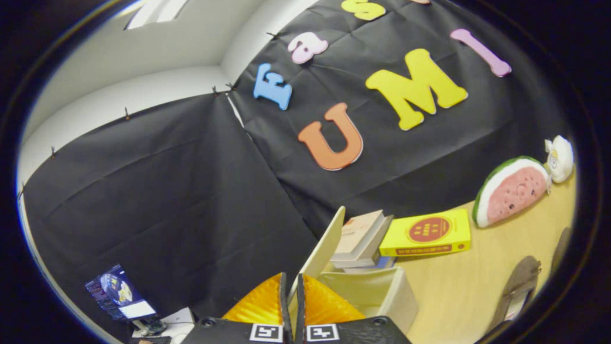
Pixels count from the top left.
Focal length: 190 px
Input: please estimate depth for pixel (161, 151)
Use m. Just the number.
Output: 0.799
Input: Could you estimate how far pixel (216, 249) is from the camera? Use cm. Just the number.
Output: 83.5
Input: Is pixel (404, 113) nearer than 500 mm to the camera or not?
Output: no
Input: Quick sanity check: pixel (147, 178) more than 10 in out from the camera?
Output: yes
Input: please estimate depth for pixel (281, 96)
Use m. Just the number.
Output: 0.996
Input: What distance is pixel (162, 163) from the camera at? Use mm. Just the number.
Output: 785
